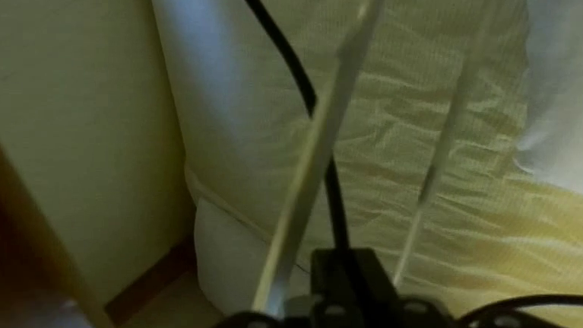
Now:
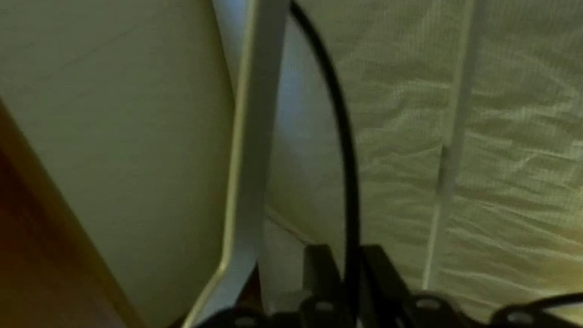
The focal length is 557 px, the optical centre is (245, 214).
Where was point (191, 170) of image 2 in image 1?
[125, 151]
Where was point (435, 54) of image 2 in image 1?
[372, 47]
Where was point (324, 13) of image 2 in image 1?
[263, 0]
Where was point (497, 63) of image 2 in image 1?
[430, 59]
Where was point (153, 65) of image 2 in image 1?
[85, 44]
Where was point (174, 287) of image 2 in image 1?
[109, 268]
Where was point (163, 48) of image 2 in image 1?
[95, 27]
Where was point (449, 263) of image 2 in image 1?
[380, 242]
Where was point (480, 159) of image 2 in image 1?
[411, 147]
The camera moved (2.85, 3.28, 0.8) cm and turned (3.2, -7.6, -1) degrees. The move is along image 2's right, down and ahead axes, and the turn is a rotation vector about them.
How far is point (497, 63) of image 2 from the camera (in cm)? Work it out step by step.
Same point in image 1: (430, 59)
Lens distortion: small
Corrected for the turn = (430, 59) rotated by (-3.2, 7.6, 1) degrees = (516, 89)
Disparity in y = 89 - 63 = 26 px
Pixels from centre = 89 - 214 = -125 px
Depth = (focal length · move down - pixels from centre · move ahead) / disparity = (557 · 3.28 - (-125) · 0.8) / 26 = (1826.96 - (-100)) / 26 = 1926.96 / 26 = 74.1 cm
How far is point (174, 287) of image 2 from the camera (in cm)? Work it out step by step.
Same point in image 1: (109, 268)
Lens distortion: small
Corrected for the turn = (109, 268) rotated by (-3.2, 7.6, 1) degrees = (183, 296)
Disparity in x = 183 - 174 = 9 px, too small to triangulate
Depth by eye ≈ 172.7 cm
